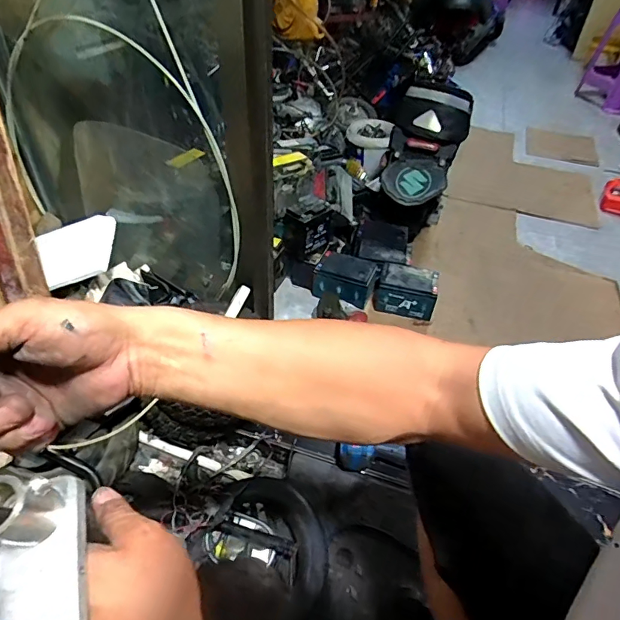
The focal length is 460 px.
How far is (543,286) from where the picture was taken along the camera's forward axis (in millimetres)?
1337

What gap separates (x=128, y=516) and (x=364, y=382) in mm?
197

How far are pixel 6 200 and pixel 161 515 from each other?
25.40 inches

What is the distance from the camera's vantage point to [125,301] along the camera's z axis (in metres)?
0.952

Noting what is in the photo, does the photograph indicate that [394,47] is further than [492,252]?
Yes

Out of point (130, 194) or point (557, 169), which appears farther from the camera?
point (557, 169)

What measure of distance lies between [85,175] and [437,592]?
102.0 centimetres

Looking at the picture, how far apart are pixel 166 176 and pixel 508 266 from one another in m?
0.990

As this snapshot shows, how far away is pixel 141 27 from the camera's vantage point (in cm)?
111.3

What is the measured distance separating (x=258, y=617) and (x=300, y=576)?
423 millimetres

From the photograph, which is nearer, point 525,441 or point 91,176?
point 525,441

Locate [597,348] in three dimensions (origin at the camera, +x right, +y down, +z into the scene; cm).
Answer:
(19.5, 2.6, 31.0)

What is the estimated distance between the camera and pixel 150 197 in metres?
1.028

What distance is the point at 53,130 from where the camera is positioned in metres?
1.297

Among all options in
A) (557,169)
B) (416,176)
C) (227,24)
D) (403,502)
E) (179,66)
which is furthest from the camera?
(557,169)

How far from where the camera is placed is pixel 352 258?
1.248m

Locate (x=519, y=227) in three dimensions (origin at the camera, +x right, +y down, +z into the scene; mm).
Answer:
(738, -289, 1606)

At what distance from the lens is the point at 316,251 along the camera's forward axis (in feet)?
4.110

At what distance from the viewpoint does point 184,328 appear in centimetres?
34.4

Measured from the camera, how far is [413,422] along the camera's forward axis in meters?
0.368

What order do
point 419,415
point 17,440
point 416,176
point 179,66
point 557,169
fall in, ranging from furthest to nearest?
point 557,169 → point 416,176 → point 179,66 → point 419,415 → point 17,440

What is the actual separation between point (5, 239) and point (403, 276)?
885 mm

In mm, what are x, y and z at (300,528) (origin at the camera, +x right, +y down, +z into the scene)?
(-18, 396, 827)
